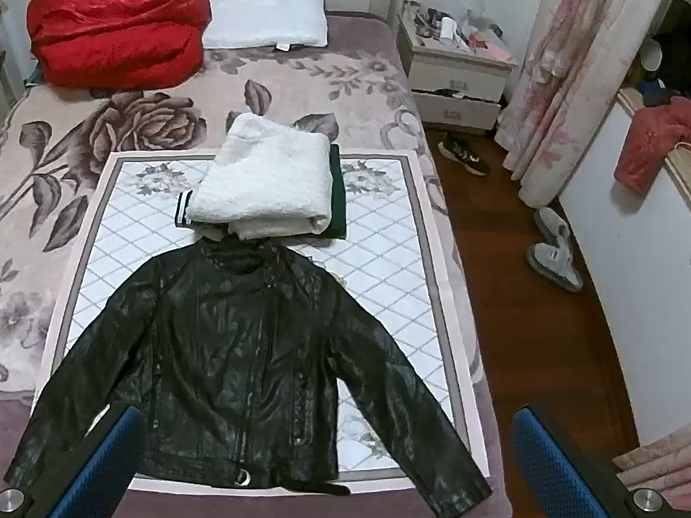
Tell me the distance from the viewpoint to the red quilt at pixel (121, 21). (in m) Roughly 1.101 metres.
Quick one: is the white fleecy garment at pixel (267, 184) under 0.47 metres wide? Yes.
What's the depth to the white fleecy garment at pixel (267, 184)? (in m) Roughly 0.876 metres.
From where the camera stands, is the black leather garment at pixel (231, 341) or the white pillow at pixel (259, 15) closer? The black leather garment.
Estimate the real-world distance between the red quilt at pixel (121, 21) and the white pillow at pixel (259, 15). (in m) Roughly 0.577 metres.
